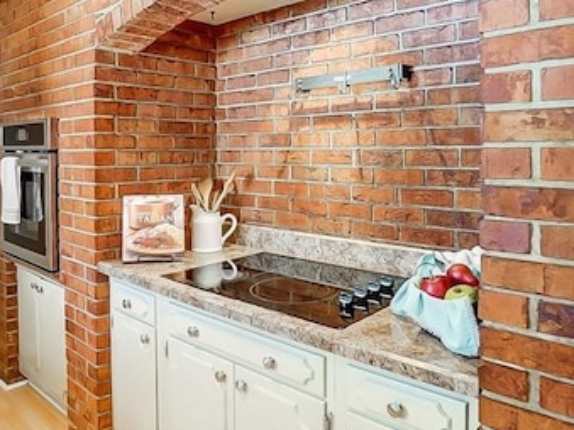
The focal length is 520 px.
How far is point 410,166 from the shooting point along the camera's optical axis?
213 centimetres

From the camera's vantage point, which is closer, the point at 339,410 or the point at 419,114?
the point at 339,410

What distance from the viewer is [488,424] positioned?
1166 mm

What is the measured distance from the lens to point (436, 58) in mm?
2015

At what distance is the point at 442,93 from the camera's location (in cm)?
201

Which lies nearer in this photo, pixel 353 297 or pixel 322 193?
pixel 353 297

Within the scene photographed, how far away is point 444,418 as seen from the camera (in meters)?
1.30

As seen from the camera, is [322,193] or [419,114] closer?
[419,114]

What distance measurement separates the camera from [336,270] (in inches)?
90.1

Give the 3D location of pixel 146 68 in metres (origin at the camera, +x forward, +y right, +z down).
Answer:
(2.45, -0.67, -0.70)

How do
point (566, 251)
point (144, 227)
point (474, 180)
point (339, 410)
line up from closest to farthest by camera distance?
1. point (566, 251)
2. point (339, 410)
3. point (474, 180)
4. point (144, 227)

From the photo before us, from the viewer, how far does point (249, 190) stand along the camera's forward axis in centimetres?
278

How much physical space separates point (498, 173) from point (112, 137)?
5.72ft

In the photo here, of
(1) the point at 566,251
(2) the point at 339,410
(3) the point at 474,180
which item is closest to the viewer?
(1) the point at 566,251

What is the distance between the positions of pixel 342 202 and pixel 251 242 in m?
0.62

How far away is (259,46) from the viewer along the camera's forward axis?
2.64 metres

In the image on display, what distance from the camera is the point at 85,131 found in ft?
7.59

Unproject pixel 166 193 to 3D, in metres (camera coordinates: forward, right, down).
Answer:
(2.61, -0.60, -0.11)

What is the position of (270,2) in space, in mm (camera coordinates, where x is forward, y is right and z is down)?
(2460, -83, -1028)

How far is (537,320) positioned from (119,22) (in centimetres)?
183

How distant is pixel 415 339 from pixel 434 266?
236 mm

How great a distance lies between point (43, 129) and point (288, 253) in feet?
4.45

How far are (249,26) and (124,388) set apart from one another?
185 cm
